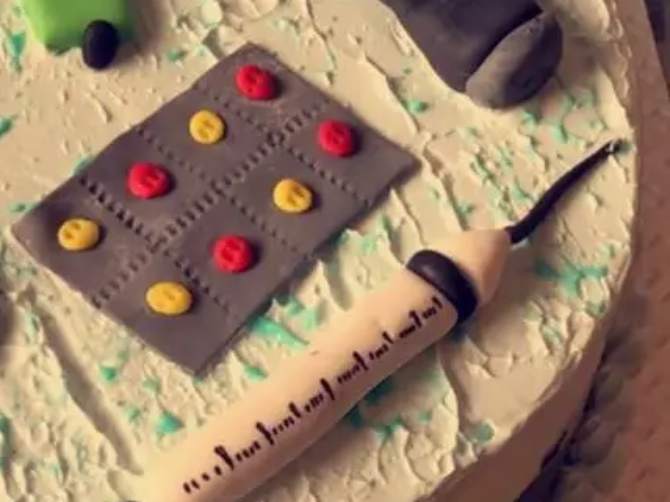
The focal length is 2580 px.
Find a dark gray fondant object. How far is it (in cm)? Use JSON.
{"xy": [212, 208], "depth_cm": 54.5}
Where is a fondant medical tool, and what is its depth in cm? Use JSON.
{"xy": [260, 432], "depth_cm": 50.9}
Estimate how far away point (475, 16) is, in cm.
56.3
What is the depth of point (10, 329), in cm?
53.3
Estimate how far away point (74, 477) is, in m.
0.518
